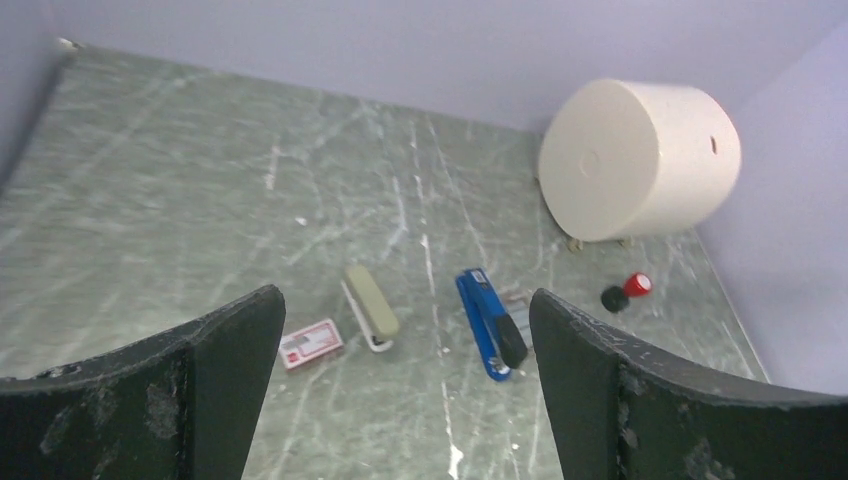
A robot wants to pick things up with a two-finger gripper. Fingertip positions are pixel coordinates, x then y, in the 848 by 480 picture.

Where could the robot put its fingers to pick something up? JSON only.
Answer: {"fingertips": [[347, 335], [385, 282]]}

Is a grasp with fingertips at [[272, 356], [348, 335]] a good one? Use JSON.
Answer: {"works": true}

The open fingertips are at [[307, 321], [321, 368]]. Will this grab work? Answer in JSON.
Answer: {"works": true}

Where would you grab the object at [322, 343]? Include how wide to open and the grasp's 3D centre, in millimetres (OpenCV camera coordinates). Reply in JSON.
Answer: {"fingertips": [[298, 324], [319, 369]], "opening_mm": 58, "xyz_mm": [-133, 121, 502]}

